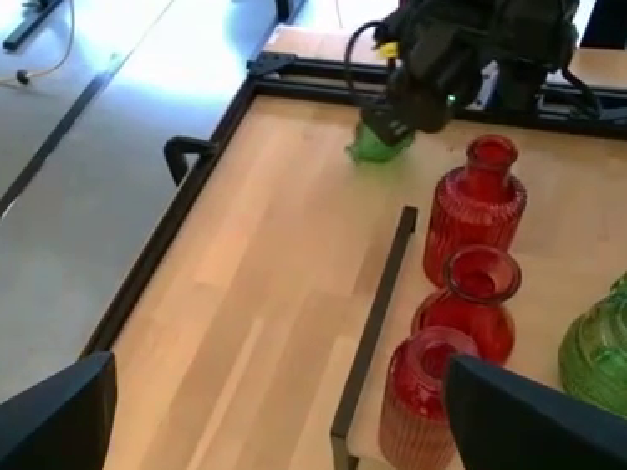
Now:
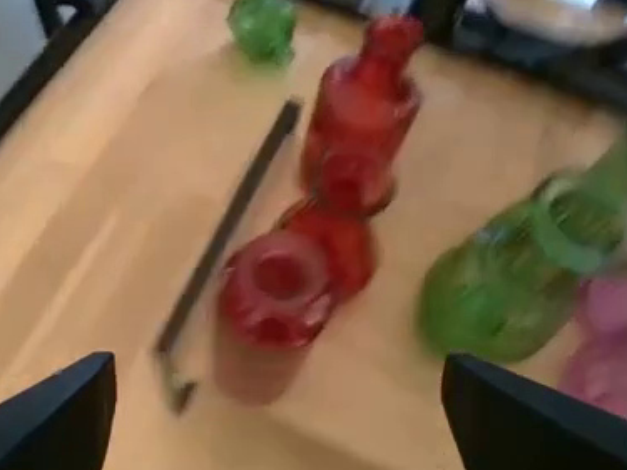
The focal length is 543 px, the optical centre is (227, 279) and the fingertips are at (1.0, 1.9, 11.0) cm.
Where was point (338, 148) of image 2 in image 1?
[461, 247]
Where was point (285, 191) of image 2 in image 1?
[416, 283]
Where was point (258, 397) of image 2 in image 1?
[430, 467]
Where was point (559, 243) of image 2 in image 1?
out of view
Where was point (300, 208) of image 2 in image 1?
[436, 298]
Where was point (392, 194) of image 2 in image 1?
[519, 279]
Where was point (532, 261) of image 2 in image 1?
out of view
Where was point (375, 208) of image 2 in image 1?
[506, 293]
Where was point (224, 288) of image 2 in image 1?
[393, 373]
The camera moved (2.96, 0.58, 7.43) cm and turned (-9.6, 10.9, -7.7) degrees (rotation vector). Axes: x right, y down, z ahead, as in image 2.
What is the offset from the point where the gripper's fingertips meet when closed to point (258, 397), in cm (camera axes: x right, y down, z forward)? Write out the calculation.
Match in image 1: (430, 467)
Lens distortion: small, but the parallax is too slight for a reliable depth
Estimated depth ≈ 29.5 cm
Right of the camera = (x − centre x) × depth / focal length = (258 − 227) × 29.5 / 543 = 1.7 cm
Down from the camera = (y − centre y) × depth / focal length = (397 − 279) × 29.5 / 543 = 6.4 cm
Offset = (right, down, depth) − fingertips = (1.7, 6.4, 29.5) − (1.0, 1.9, 11.0) = (0.7, 4.5, 18.5) cm
Between the fingers? no
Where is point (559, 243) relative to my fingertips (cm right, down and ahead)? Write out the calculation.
Match in image 1: out of view, so can't triangulate
Estimated depth ≈ 23.0 cm
Right of the camera ≈ 14.2 cm
Down from the camera ≈ -1.6 cm
Offset = (right, down, depth) − fingertips = (14.2, -1.6, 23.0) − (1.0, 1.9, 11.0) = (13.2, -3.5, 12.0) cm
Between the fingers? no
